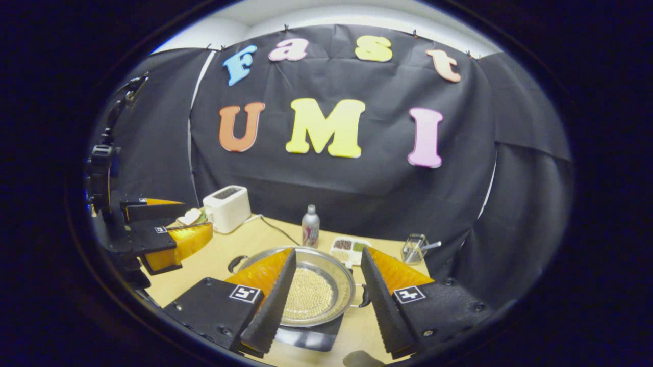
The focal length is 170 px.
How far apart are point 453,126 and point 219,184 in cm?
131.7

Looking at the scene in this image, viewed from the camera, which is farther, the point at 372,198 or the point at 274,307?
the point at 372,198

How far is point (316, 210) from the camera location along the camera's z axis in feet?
2.634

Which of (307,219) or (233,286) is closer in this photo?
(233,286)

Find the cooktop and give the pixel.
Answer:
[306, 337]

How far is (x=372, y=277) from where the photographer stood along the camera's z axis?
0.101 metres

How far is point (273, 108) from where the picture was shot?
2.312 feet

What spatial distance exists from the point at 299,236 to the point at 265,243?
15.0cm

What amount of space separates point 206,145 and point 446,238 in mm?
1548

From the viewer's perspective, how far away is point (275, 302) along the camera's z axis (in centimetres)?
7.0

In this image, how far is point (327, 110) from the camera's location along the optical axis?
682 millimetres

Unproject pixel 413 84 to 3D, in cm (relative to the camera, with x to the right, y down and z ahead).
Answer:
(40.9, -55.3, 55.1)

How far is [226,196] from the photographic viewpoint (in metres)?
0.618

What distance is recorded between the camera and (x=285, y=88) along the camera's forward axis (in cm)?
67.9

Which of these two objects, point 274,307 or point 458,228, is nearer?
point 274,307

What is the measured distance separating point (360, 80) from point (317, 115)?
0.295 metres

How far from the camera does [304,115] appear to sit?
2.304ft

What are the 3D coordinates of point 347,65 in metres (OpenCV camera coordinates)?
(0.099, -0.694, 0.599)

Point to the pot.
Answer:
(344,278)
